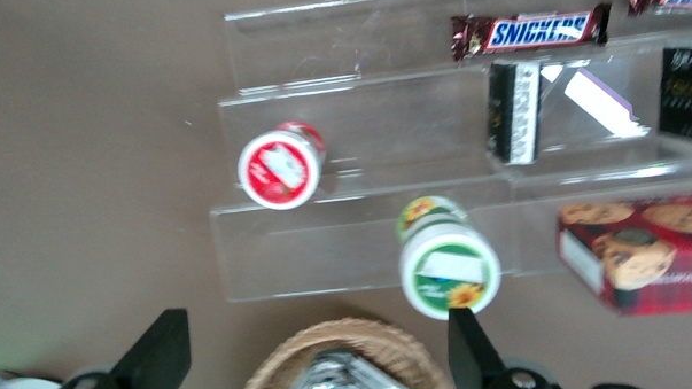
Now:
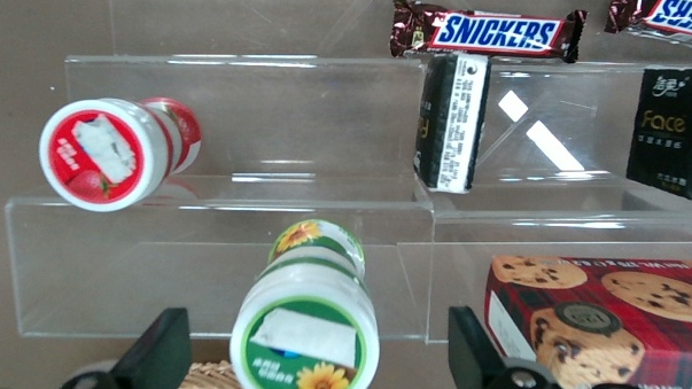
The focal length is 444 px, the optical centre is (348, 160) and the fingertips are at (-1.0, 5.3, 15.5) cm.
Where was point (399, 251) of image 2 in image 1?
[488, 212]
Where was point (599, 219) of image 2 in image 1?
[639, 170]
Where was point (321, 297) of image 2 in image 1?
[457, 242]
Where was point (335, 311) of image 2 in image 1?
[467, 249]
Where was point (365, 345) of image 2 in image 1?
[489, 269]
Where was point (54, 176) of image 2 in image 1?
[252, 190]
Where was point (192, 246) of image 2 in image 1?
[340, 227]
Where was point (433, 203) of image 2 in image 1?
[509, 174]
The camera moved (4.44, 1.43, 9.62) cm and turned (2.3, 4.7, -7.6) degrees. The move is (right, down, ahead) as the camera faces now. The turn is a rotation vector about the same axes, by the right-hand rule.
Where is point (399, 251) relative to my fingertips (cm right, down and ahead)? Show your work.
Same point in image 1: (488, 212)
Lens distortion: small
Corrected for the turn = (488, 212) rotated by (-2.3, -4.7, 7.6) degrees = (441, 244)
Parallax in x = 441 - 399 = 42 px
Pixels from centre = 441 - 348 = 93 px
Depth = (focal length · move right - pixels from centre · move ahead) / parallax = (444 · 4.44 - 93 · 9.62) / 42 = (1971.36 - 894.66) / 42 = 1076.7 / 42 = 25.6 cm
Right of the camera = (x - centre x) · depth / focal length = (399 - 348) · 25.6 / 444 = 2.9 cm
Down from the camera = (y - centre y) · depth / focal length = (251 - 160) · 25.6 / 444 = 5.2 cm
Offset = (right, down, depth) - fingertips = (2.9, 5.2, 25.6) - (-1.0, 5.3, 15.5) = (3.9, -0.1, 10.1) cm
Is that point where the fingertips would close? no
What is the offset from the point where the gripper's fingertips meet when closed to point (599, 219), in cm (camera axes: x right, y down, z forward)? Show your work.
Same point in image 1: (639, 170)
Lens distortion: small, but the shift is too small to rely on once the turn is undone
Depth ≈ 25.3 cm
Right of the camera ≈ 14.5 cm
Down from the camera ≈ 3.4 cm
Offset = (right, down, depth) - fingertips = (14.5, 3.4, 25.3) - (-1.0, 5.3, 15.5) = (15.5, -1.9, 9.8) cm
Is that point where the fingertips would close? no
